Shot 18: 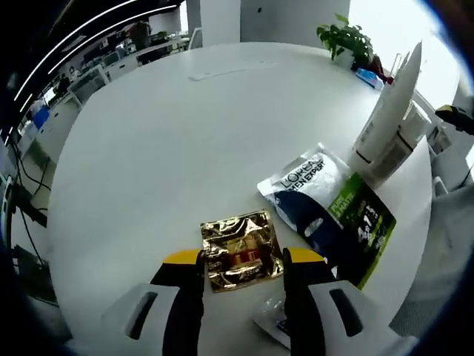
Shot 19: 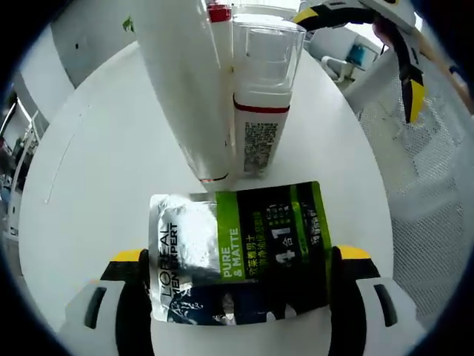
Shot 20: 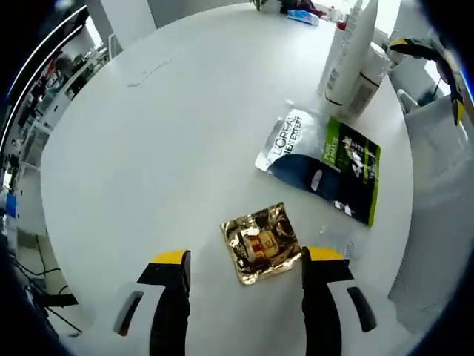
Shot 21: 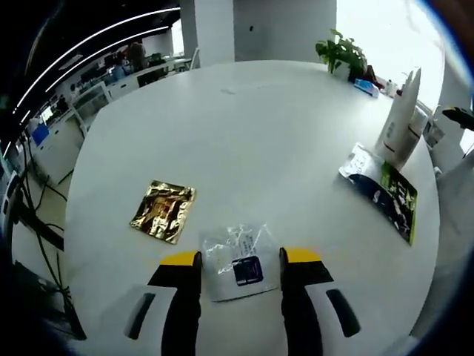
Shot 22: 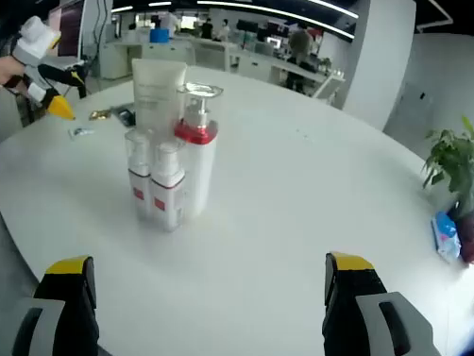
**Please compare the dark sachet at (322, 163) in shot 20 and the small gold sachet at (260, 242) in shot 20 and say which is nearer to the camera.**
the small gold sachet

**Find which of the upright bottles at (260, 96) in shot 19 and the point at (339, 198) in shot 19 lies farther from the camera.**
the point at (339, 198) in shot 19

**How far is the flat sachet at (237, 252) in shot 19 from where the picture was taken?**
4.4 inches

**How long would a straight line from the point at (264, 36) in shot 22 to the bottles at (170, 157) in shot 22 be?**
204.0 inches

